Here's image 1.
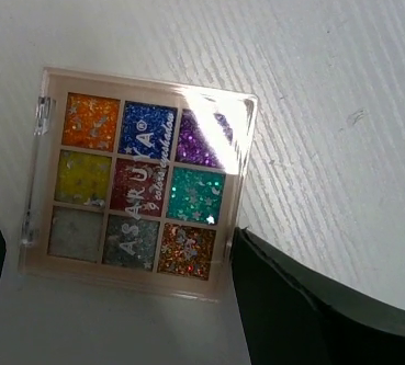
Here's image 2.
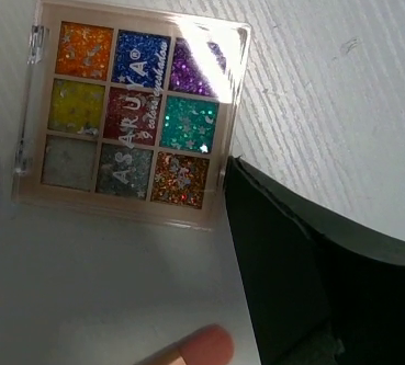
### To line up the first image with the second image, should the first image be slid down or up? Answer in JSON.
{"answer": "up"}

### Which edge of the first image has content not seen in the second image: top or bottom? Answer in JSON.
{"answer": "top"}

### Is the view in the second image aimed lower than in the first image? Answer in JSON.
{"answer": "yes"}

